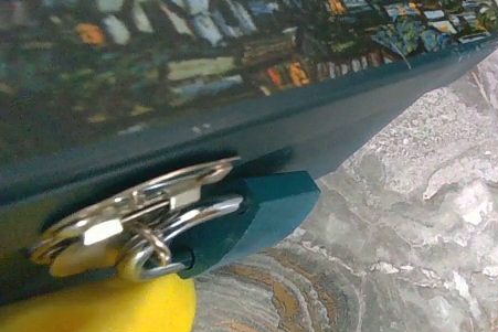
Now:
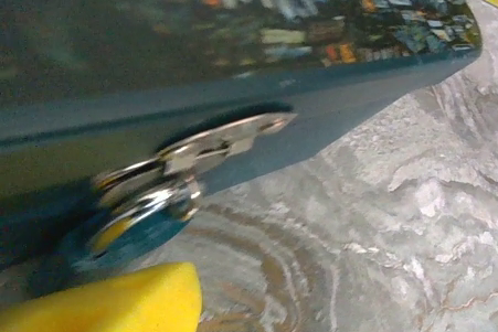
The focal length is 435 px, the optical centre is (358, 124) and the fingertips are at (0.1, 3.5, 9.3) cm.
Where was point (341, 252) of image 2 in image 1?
[368, 273]
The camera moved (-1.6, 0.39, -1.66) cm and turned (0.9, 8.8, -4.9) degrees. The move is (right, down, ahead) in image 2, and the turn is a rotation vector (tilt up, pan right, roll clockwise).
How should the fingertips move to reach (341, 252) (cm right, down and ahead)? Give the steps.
In image 1: (368, 273)
Lens distortion: small
Without the rotation = (368, 273) rotated by (-0.9, -8.8, 4.9) degrees = (287, 280)
Shift in x = 287 - 341 = -54 px
Pixels from centre = 287 - 358 = -71 px
Depth = (focal length · move right - pixels from centre · move ahead) / shift = (435 · (-1.6) - (-71) · (-1.66)) / (-54) = (-696 - 117.86) / (-54) = -813.86 / (-54) = 15.1 cm
Right of the camera = (x - centre x) · depth / focal length = (341 - 358) · 15.1 / 435 = -0.6 cm
Down from the camera = (y - centre y) · depth / focal length = (252 - 124) · 15.1 / 435 = 4.4 cm
From the fingertips = (right, down, depth) - fingertips = (-0.6, 4.4, 15.1) - (0.1, 3.5, 9.3) = (-0.7, 0.9, 5.8) cm
Between the fingers? no
